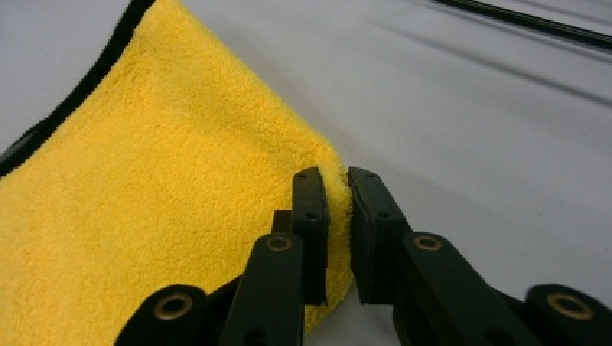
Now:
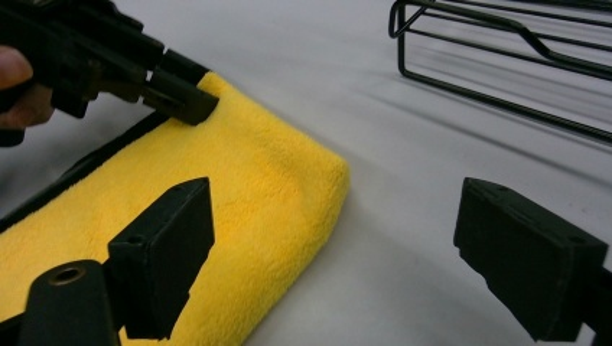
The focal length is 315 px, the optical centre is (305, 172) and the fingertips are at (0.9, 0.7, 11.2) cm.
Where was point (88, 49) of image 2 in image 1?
out of view
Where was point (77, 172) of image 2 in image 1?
[14, 154]
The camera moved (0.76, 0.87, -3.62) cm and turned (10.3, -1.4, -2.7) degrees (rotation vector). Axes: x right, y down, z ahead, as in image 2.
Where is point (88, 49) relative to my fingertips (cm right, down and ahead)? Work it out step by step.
In image 1: out of view, so can't triangulate
Estimated depth ≈ 15.9 cm
Right of the camera ≈ -11.1 cm
Down from the camera ≈ -6.3 cm
Offset = (right, down, depth) − fingertips = (-11.1, -6.3, 15.9) − (0.9, 0.7, 11.2) = (-12.0, -7.0, 4.7) cm
Would the fingertips close on that exact spot? no
